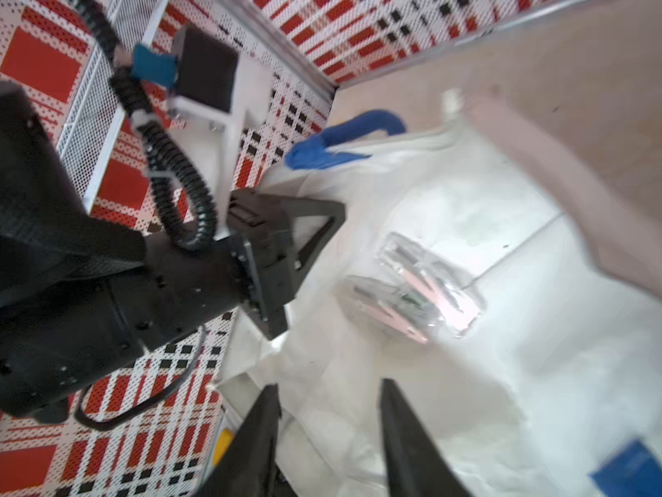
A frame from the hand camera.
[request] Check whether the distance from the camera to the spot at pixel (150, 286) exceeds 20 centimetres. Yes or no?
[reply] no
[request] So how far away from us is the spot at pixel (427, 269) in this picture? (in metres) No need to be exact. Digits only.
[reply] 0.25
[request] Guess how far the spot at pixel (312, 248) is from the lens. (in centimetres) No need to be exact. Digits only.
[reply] 21
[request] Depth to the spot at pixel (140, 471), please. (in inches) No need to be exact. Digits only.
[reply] 23
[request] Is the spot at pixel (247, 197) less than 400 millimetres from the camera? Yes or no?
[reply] yes
